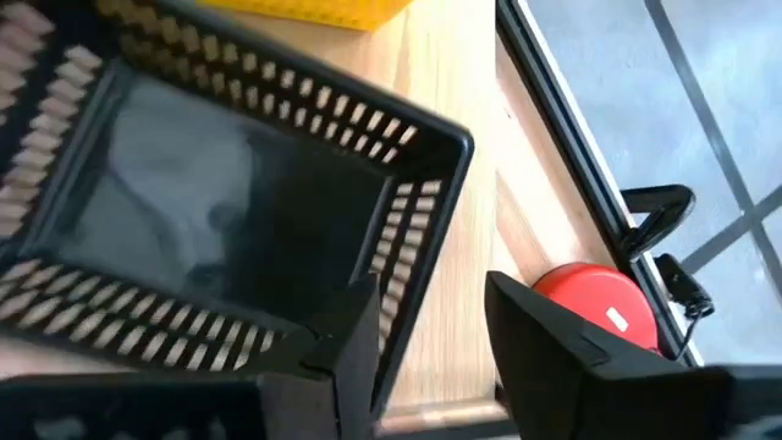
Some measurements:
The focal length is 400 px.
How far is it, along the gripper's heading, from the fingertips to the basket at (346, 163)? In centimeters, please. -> 12.0 centimeters.
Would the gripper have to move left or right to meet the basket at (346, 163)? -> Left.
